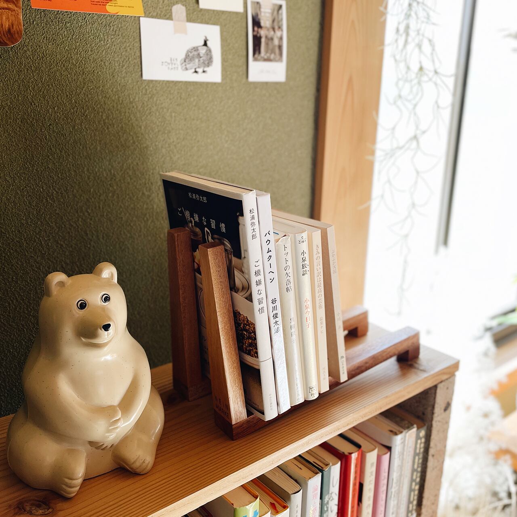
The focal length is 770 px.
What's the ceramic bear figurine located at (x=83, y=388)'s width? [centimeters] Round it.
Approx. 10 centimetres

The mahogany bookend located at (x=356, y=362) — depth? [centimeters] Round it.
Approx. 75 centimetres

Could you tell me how long the ceramic bear figurine located at (x=83, y=388) is in the real world? [centimeters] Round it.
Approx. 18 centimetres

Which of the two, the postcard with bird illustration located at (x=180, y=51) or the ceramic bear figurine located at (x=83, y=388), is further from the camera?
The postcard with bird illustration

what's the real distance the postcard with bird illustration located at (x=180, y=51) to the ceramic bear figurine located at (x=83, y=388)
[centimeters] Round it.
Approx. 34 centimetres

